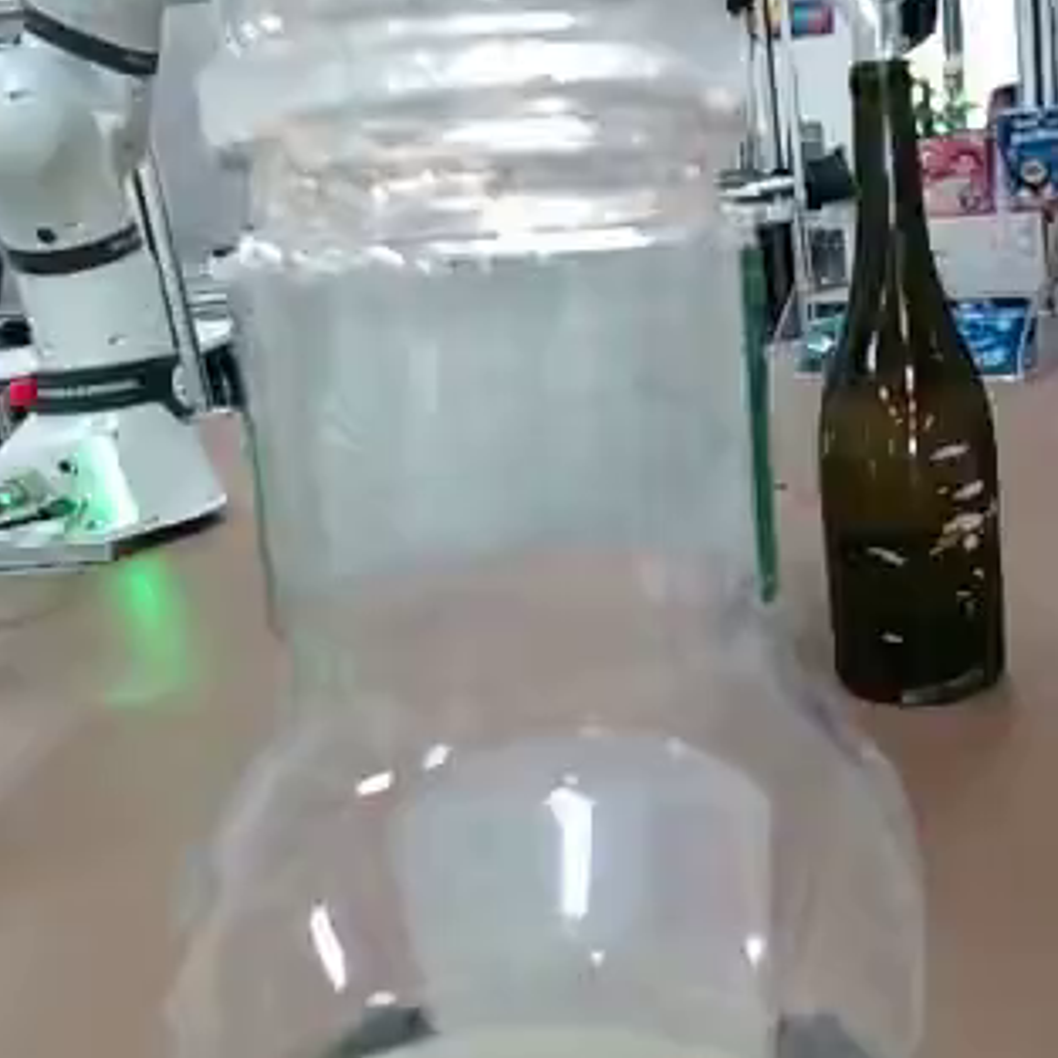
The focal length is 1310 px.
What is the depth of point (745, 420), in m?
0.121
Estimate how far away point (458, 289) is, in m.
0.105
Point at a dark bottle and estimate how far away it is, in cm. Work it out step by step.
Pixel: (907, 420)
Opposite edges: (895, 61), (917, 703)
Span in the image = √((917 − 895)² + (703 − 61)²) = 642 px
Actual span ≈ 29.3 cm
Depth = focal length × actual span ÷ span in the image = 1310 × 29.3 ÷ 642 = 59.8 cm
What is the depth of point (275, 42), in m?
0.105
